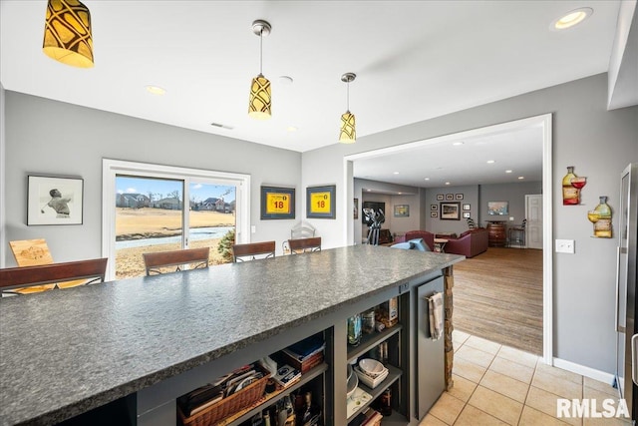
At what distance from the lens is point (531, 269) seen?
5.60 m

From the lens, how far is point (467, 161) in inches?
213

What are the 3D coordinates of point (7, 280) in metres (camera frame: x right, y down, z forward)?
(-1.49, 0.32, 1.20)

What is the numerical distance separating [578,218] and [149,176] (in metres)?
4.58

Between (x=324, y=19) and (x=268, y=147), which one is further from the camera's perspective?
(x=268, y=147)

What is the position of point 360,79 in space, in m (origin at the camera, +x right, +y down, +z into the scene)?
(0.36, -1.17, 2.19)

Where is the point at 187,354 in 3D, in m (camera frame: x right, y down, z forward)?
(-0.35, 0.37, 0.66)

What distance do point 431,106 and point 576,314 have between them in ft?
7.66

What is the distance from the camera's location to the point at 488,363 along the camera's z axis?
2277 millimetres

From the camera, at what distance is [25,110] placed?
2.43 metres

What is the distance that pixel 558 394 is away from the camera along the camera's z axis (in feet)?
6.18

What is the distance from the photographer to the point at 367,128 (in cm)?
344

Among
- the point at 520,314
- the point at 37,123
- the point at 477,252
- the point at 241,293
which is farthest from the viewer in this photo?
the point at 477,252

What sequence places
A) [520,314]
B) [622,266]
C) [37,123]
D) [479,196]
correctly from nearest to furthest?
[622,266] < [37,123] < [520,314] < [479,196]

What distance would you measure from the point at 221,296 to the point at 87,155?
2854 mm

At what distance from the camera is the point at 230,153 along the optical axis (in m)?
3.90

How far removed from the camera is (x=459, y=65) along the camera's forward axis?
1.99 meters

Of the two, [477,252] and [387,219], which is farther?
[387,219]

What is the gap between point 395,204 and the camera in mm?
11703

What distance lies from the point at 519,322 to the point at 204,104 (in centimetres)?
446

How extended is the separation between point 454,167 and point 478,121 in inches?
148

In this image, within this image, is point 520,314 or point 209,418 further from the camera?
point 520,314

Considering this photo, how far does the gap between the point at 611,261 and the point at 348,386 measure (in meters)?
2.33
